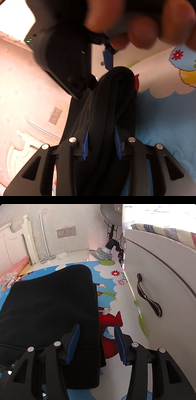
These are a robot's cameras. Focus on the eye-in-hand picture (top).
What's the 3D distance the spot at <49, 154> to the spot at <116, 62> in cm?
Close to 29.4 cm.
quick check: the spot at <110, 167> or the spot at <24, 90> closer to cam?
The spot at <110, 167> is closest.
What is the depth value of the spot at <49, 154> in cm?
About 5.9 cm.
